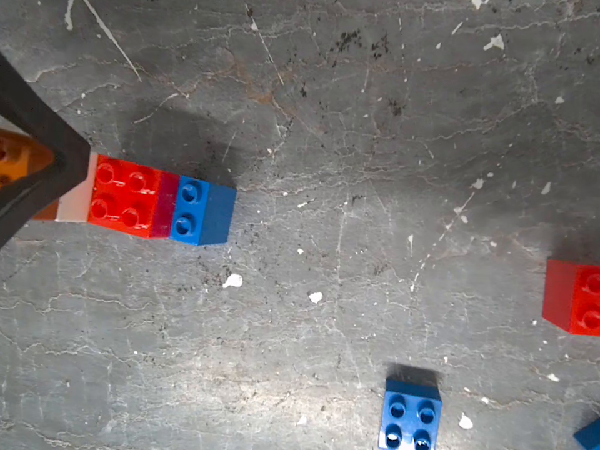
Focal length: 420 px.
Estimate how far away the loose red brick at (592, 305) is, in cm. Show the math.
True span ~ 3.1 cm
Opposite edges: (589, 336), (597, 266)
Span in the image = sqrt((597 - 589)**2 + (336 - 266)**2) = 70 px
Distance from the camera = focal length * true span / span in the image = 420 * 3.1 / 70 = 18.6 cm
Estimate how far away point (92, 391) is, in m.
0.27
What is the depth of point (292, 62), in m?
0.24
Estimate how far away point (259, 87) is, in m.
0.25
